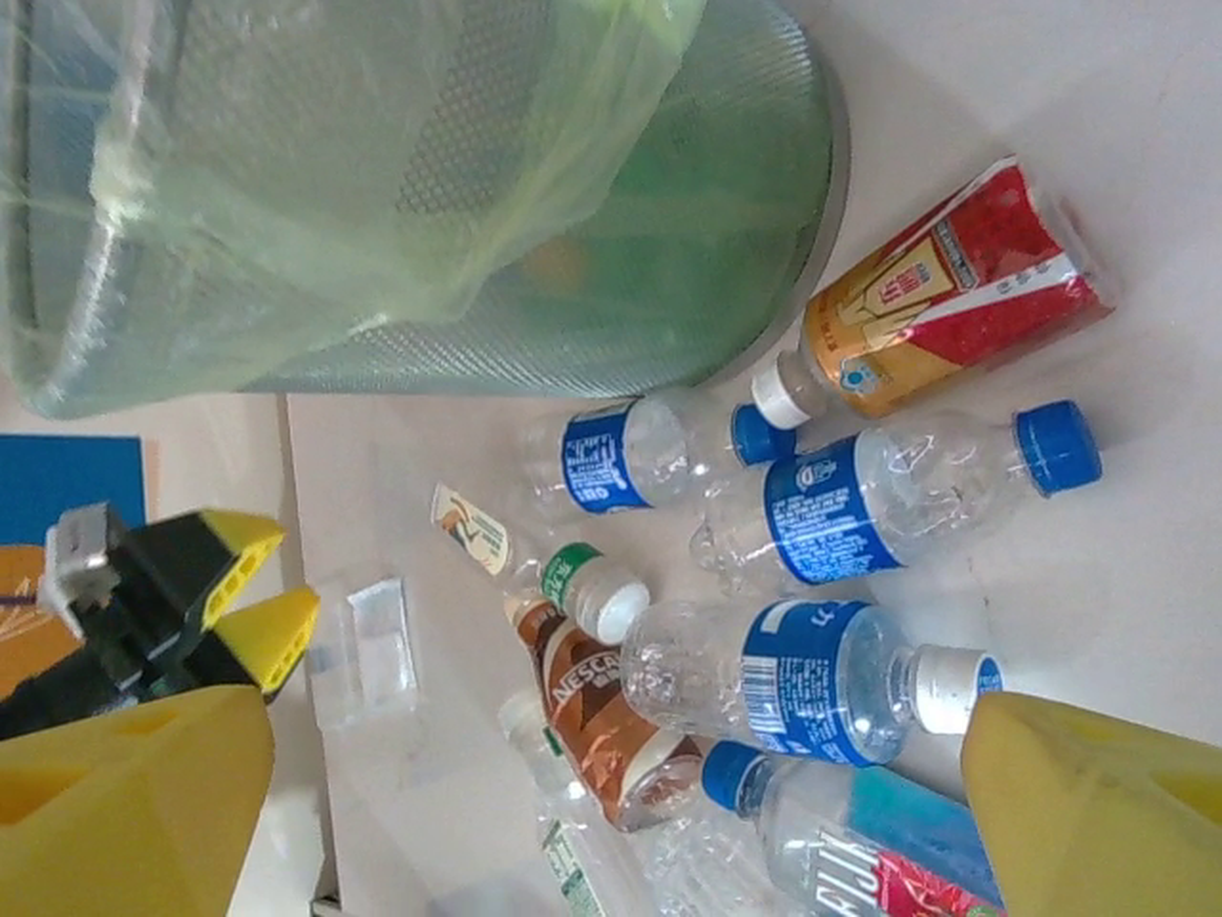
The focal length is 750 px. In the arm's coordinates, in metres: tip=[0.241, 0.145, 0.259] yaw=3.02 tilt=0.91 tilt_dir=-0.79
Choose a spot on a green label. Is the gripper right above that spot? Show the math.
Green label: pixel (575, 554)
Going straight down, the gripper lands at: (1111, 576)
Error right in the picture ~ -0.248 m
Error up in the picture ~ -0.006 m, ignoring height (the point only appears above the landing spot because of the viewpoint)
Picture right, in the arm's axes = (cos(yaw), sin(yaw)) = (cos(3.02), sin(3.02)) = (-0.993, 0.121)
Picture up, in the arm's axes = (-sin(yaw), cos(yaw)) = (-0.121, -0.993)
Move = error right * picture right + error up * picture up = -0.248 * (-0.993, 0.121) + (-0.006) * (-0.121, -0.993) = (0.247, -0.024) m
Goal = tip + move = (0.241, 0.145) + (0.247, -0.024) = (0.488, 0.121) m
Length of the move = sqrt(0.247**2 + (-0.024)**2) = 0.248 m
Lined up (within 0.02 m)? 0.248 >= 0.02, so no
